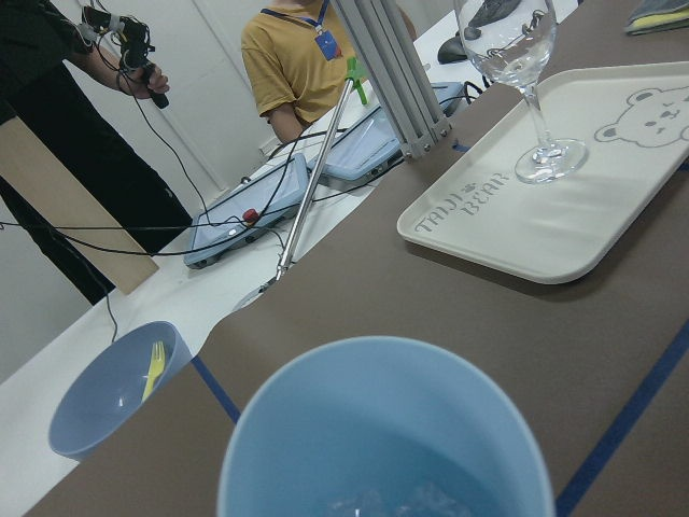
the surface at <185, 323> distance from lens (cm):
85
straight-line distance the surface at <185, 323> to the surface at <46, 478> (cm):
29
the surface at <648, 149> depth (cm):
44
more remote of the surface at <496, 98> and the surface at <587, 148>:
surface at <496, 98>
